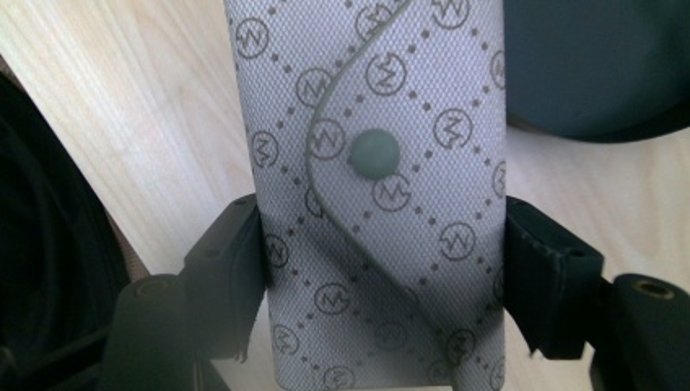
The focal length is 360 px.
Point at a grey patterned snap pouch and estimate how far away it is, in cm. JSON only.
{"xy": [371, 77], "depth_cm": 6.1}
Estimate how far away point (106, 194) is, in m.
0.185
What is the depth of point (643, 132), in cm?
15.5
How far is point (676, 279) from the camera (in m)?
0.181
